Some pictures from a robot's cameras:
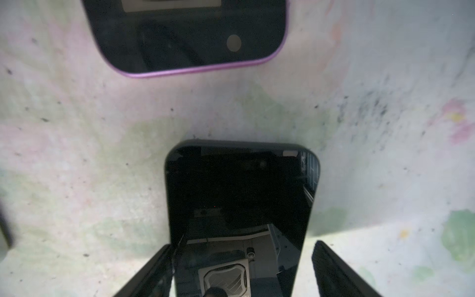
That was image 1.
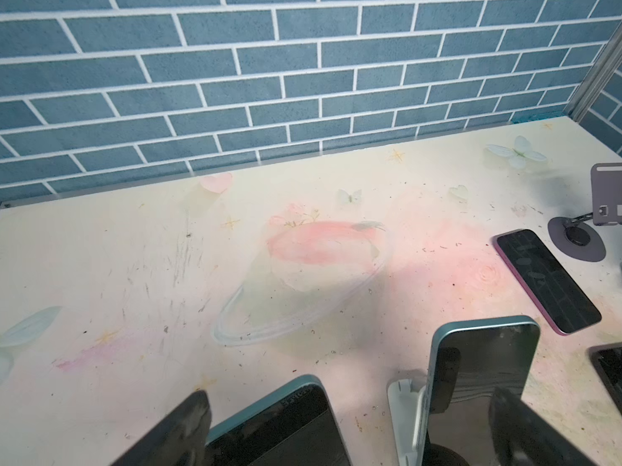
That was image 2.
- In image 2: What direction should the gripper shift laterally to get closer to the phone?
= right
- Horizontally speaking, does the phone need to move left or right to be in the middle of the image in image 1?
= right
